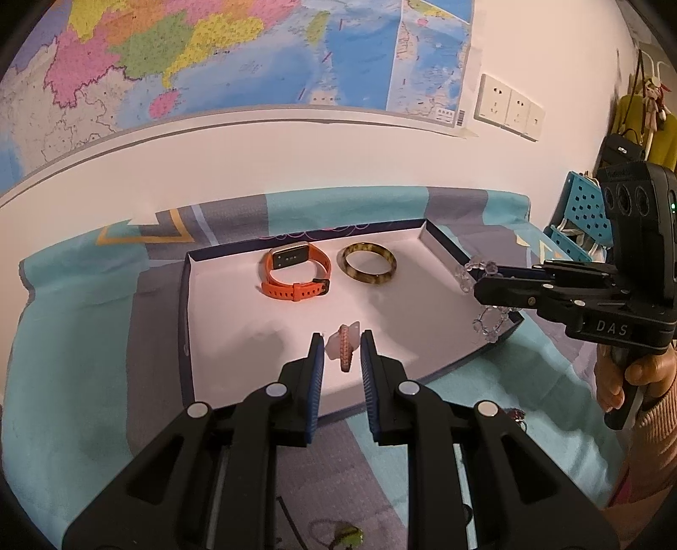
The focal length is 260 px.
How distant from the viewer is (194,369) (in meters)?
0.17

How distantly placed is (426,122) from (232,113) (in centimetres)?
27.3

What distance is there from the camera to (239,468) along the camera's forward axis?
45mm

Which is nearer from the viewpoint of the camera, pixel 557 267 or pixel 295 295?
pixel 557 267

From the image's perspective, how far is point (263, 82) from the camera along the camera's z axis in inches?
8.84

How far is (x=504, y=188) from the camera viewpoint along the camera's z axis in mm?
491

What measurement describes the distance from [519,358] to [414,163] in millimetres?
312

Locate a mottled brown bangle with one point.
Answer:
(369,265)

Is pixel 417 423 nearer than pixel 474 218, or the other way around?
pixel 417 423

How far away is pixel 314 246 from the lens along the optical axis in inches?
10.74

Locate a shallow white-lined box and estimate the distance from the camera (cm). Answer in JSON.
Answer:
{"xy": [237, 322], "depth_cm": 21.5}

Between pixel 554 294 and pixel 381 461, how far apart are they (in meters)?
0.15

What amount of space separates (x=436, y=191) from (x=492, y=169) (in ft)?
0.56

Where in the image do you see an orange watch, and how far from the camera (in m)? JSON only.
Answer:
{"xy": [296, 275], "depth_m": 0.266}

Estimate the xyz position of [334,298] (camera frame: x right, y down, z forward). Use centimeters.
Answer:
(-0.6, 2.5, 25.0)

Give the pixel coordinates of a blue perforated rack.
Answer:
(588, 212)

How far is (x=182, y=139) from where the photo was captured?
228 millimetres

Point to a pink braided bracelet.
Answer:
(346, 347)

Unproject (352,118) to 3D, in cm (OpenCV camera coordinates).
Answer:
(1.6, -19.9, 29.3)

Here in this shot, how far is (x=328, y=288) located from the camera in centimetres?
24.9

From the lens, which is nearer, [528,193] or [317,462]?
[317,462]

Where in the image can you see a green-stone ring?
[349,535]

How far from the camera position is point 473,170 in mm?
424
